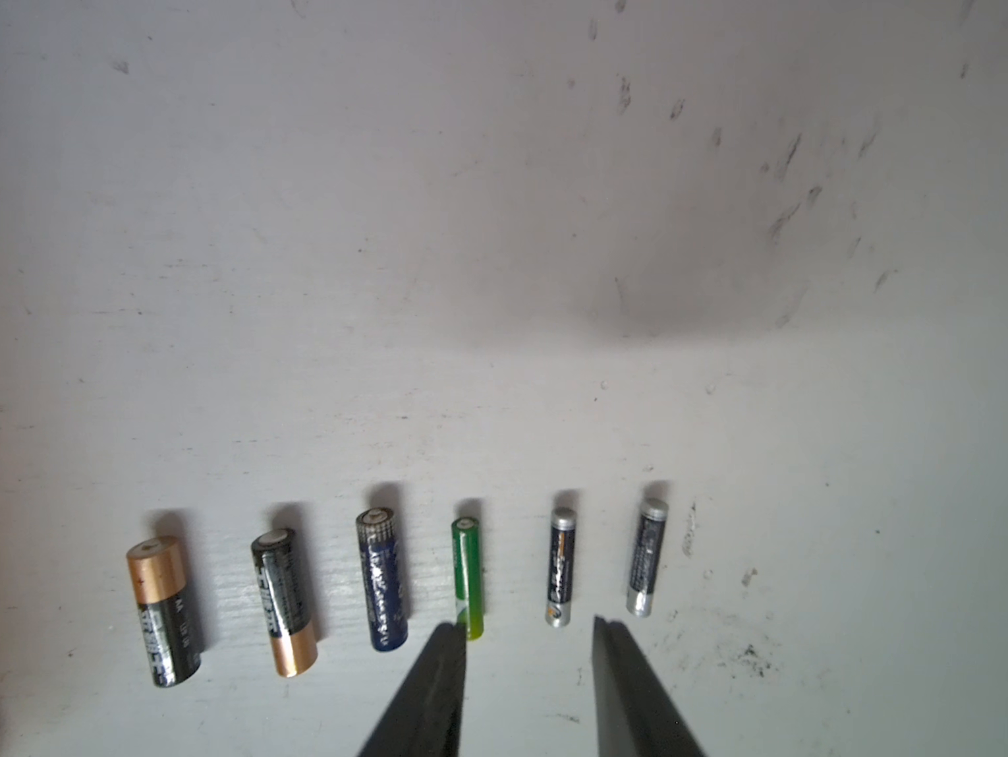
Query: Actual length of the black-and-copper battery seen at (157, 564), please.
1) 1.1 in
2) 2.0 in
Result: 2)
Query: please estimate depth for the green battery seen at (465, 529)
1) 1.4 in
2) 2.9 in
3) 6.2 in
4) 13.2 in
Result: 3)
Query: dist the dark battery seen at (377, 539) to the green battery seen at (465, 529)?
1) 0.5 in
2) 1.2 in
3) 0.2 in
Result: 2)
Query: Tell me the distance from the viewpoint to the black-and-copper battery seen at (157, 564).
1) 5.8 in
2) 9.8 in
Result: 1)
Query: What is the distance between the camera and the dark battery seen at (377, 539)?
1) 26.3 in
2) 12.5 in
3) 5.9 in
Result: 3)
